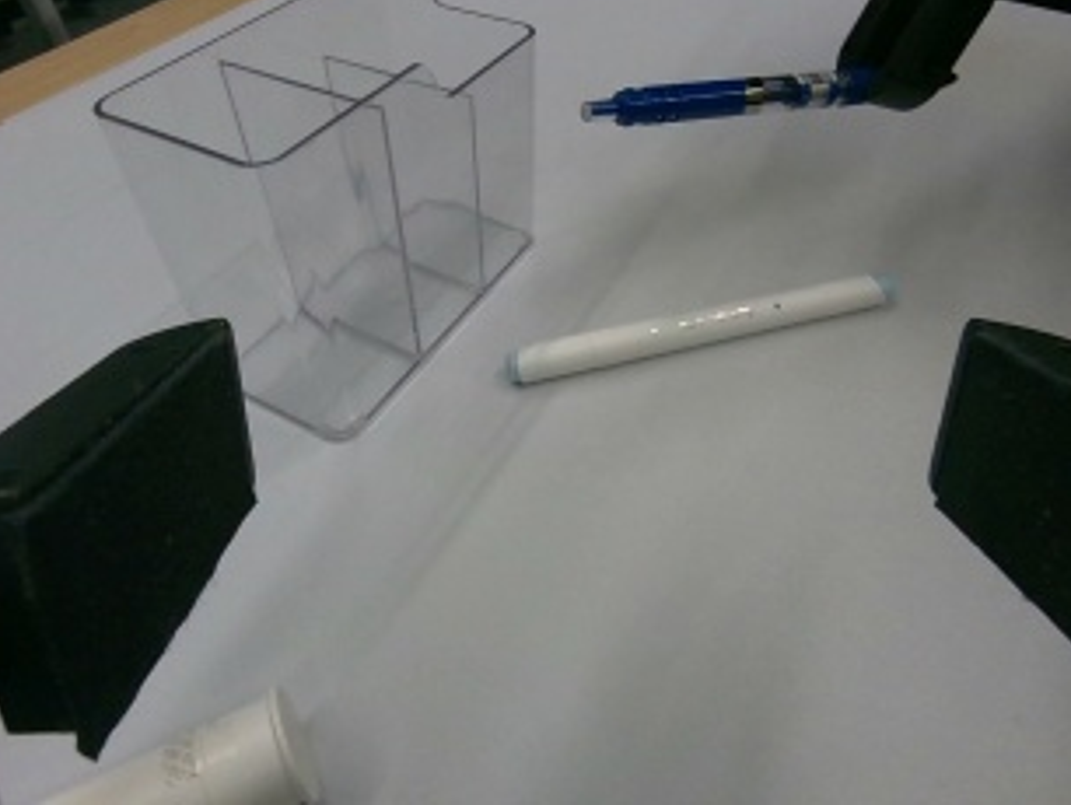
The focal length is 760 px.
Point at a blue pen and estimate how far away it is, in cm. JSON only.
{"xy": [691, 99], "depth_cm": 23.4}
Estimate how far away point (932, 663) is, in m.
0.194
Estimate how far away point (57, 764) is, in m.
0.181
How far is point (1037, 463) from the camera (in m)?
0.077
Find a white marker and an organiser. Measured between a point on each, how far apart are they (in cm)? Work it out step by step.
White marker: pixel (614, 344), depth ≈ 26.0 cm
Organiser: pixel (320, 141), depth ≈ 18.3 cm
Gap across the image ≈ 9.1 cm
Depth gap = 26.0 - 18.3 = 7.7 cm
Distance = sqrt(gap across the image^2 + depth gap^2) = sqrt(9.1^2 + 7.7^2) = 11.9 cm
